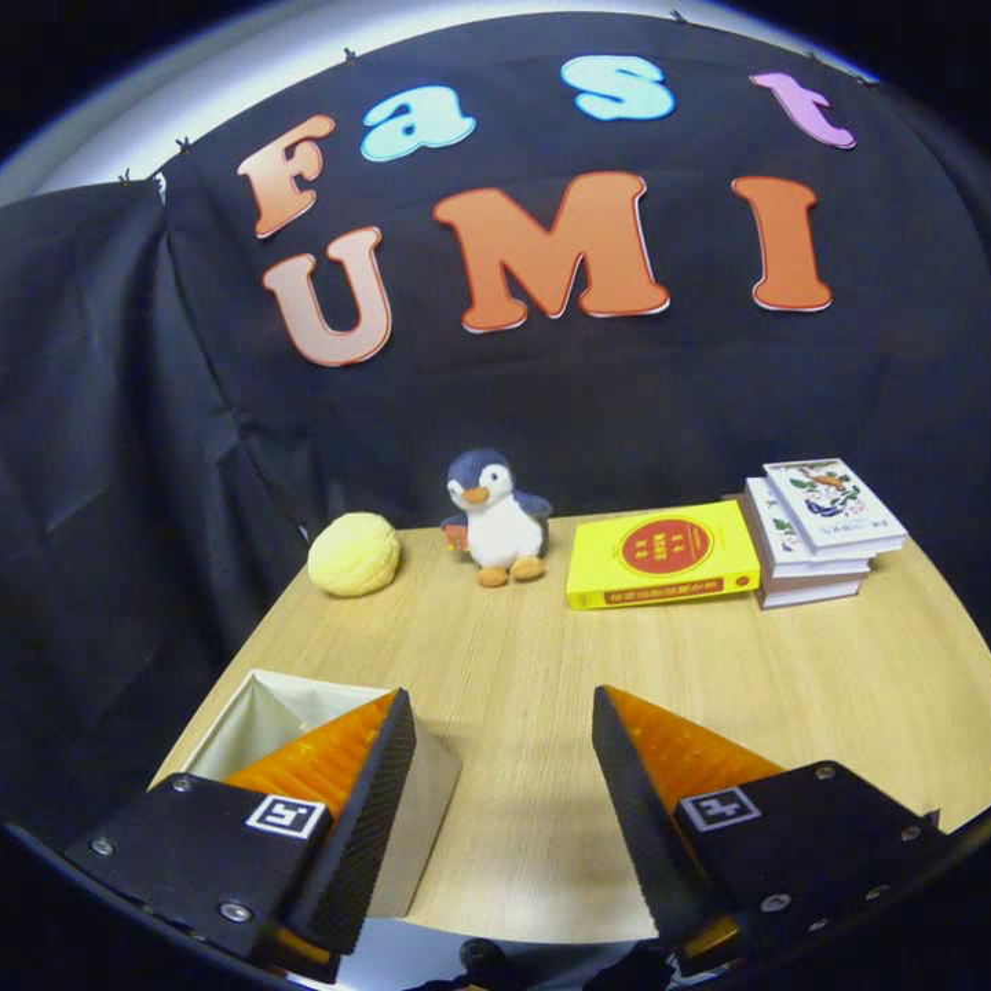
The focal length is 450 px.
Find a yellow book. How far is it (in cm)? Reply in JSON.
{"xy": [664, 555], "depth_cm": 58.5}
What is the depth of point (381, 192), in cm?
60.7
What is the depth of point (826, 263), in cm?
48.9
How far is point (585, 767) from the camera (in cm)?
38.7
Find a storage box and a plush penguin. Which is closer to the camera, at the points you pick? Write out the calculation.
Storage box: pixel (278, 706), depth ≈ 41.1 cm
Plush penguin: pixel (498, 531), depth ≈ 68.0 cm
Comparison: 41.1 < 68.0
Answer: storage box
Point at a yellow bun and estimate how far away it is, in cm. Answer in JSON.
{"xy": [351, 562], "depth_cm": 70.4}
